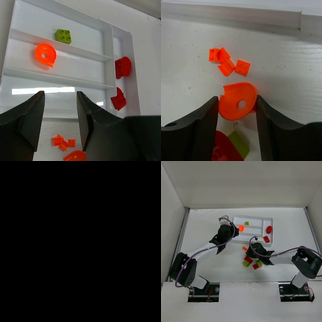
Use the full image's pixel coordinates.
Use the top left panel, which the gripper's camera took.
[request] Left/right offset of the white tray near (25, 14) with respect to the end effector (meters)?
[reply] 0.090 m left, approximately.
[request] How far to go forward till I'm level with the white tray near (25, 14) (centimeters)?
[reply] Approx. 22.8 cm.
